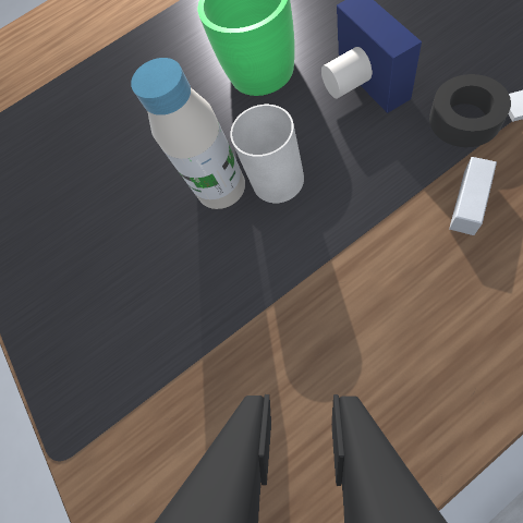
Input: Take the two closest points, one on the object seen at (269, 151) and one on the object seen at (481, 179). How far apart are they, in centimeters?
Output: 11.7 centimeters
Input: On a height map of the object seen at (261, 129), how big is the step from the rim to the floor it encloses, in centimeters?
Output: 5.7 centimeters
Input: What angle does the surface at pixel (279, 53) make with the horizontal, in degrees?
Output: 86 degrees
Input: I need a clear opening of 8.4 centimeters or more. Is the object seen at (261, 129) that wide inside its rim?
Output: no
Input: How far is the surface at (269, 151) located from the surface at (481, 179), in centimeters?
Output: 16.1 centimeters
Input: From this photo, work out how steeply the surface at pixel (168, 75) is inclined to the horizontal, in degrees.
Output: 0 degrees
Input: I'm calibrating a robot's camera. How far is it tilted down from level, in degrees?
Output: 65 degrees
